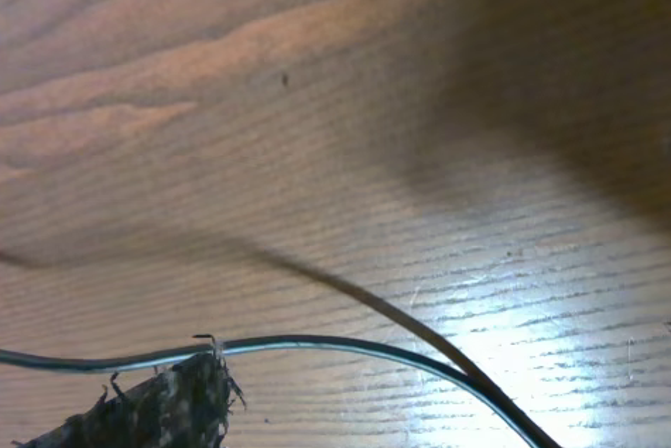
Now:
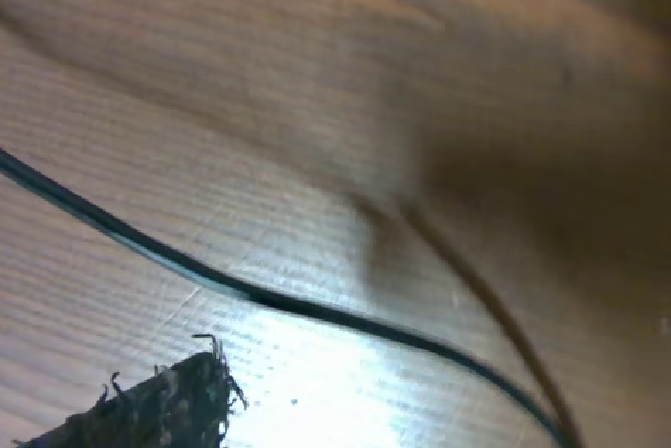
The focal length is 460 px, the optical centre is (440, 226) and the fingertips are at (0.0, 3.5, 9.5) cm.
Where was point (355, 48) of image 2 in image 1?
[162, 155]
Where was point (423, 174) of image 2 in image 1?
[244, 214]
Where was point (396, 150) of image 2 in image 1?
[219, 207]
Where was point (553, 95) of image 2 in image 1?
[284, 98]
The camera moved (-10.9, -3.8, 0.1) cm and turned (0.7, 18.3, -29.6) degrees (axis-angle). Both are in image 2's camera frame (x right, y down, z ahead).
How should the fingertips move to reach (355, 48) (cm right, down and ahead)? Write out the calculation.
Same point in image 1: (162, 155)
Lens distortion: small
Corrected for the turn = (162, 155) rotated by (-0.7, -18.3, 29.6) degrees = (15, -65)
Shift in x = 15 - 355 = -340 px
Pixels from centre = 15 - 440 = -425 px
Depth = (focal length * move right - pixels from centre * move ahead) / shift = (460 * (-10.9) - (-425) * 0.1) / (-340) = (-5014 - (-42.5)) / (-340) = -4971.5 / (-340) = 14.6 cm
Right of the camera = (x - centre x) * depth / focal length = (355 - 440) * 14.6 / 460 = -2.7 cm
Down from the camera = (y - centre y) * depth / focal length = (48 - 226) * 14.6 / 460 = -5.6 cm
From the fingertips = (right, down, depth) - fingertips = (-2.7, -5.6, 14.6) - (0.0, 3.5, 9.5) = (-2.7, -9.1, 5.1) cm
Would the fingertips close on that exact spot? no
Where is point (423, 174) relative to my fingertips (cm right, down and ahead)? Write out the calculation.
Same point in image 1: (244, 214)
Lens distortion: small
Corrected for the turn = (244, 214) rotated by (-0.7, -18.3, 29.6) degrees = (83, 60)
Shift in x = 83 - 423 = -340 px
Pixels from centre = 83 - 440 = -357 px
Depth = (focal length * move right - pixels from centre * move ahead) / shift = (460 * (-10.9) - (-357) * 0.1) / (-340) = (-5014 - (-35.7)) / (-340) = -4978.3 / (-340) = 14.6 cm
Right of the camera = (x - centre x) * depth / focal length = (423 - 440) * 14.6 / 460 = -0.5 cm
Down from the camera = (y - centre y) * depth / focal length = (174 - 226) * 14.6 / 460 = -1.7 cm
From the fingertips = (right, down, depth) - fingertips = (-0.5, -1.7, 14.6) - (0.0, 3.5, 9.5) = (-0.5, -5.2, 5.1) cm
Would the fingertips close on that exact spot? no
